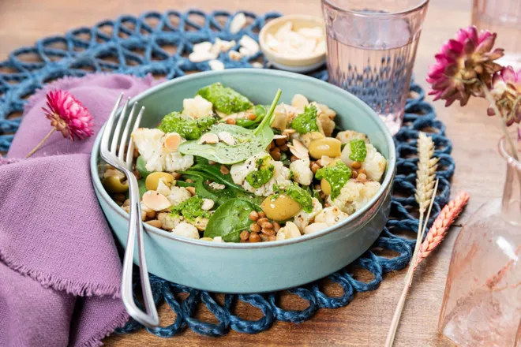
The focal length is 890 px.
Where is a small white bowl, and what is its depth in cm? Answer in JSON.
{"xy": [292, 59], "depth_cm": 85.2}
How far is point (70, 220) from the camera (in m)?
0.649
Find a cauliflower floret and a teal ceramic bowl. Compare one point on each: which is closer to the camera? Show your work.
Cauliflower floret: pixel (159, 151), depth ~ 69.0 cm
Teal ceramic bowl: pixel (259, 255), depth ~ 59.4 cm
Comparison: 59.4 < 69.0
Closer to the camera: teal ceramic bowl
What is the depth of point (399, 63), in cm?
78.5
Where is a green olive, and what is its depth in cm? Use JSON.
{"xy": [280, 207], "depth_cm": 64.2}
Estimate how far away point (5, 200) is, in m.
0.645
